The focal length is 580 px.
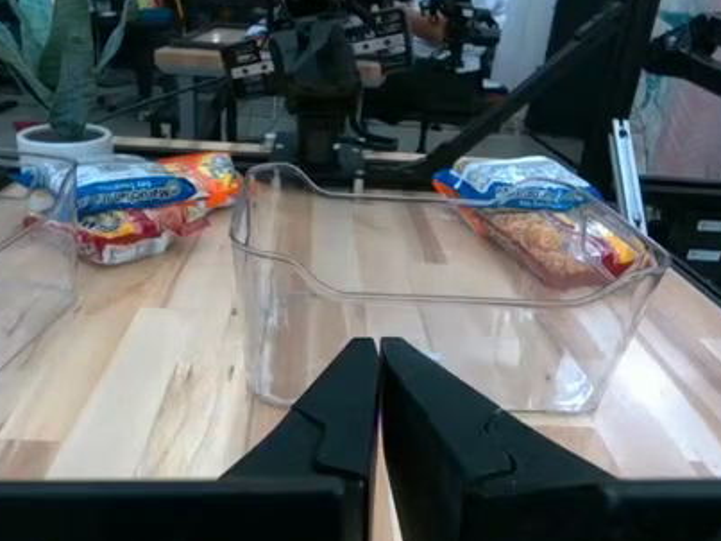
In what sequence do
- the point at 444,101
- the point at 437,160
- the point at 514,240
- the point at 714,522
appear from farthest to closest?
1. the point at 444,101
2. the point at 437,160
3. the point at 514,240
4. the point at 714,522

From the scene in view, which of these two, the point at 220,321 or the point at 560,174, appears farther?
the point at 560,174

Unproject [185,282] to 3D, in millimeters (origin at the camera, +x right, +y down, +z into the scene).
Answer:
(-156, 10, 503)

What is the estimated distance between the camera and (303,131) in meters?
0.73

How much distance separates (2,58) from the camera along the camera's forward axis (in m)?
0.56

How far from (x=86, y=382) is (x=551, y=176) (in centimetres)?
50.5

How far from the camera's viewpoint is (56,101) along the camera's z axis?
1.941 feet

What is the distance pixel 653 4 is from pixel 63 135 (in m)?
0.72

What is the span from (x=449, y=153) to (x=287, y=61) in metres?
0.30

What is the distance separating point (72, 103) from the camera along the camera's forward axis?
60.7 centimetres

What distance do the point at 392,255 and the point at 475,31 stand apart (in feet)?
5.50

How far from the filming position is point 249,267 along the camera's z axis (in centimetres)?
31.8

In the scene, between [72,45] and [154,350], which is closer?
[154,350]

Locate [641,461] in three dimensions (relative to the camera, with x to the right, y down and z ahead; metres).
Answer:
(0.166, 0.113, 0.355)

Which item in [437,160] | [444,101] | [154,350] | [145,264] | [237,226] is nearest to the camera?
[237,226]

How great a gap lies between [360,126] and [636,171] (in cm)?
36.6

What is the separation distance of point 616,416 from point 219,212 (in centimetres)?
45.8

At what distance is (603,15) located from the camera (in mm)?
732

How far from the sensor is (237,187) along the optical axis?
2.202 feet

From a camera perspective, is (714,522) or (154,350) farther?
(154,350)

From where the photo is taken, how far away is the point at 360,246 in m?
0.61

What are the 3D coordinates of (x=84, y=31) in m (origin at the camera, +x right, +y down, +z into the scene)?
(-0.283, -0.245, 0.568)

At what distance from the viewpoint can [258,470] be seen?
0.06m
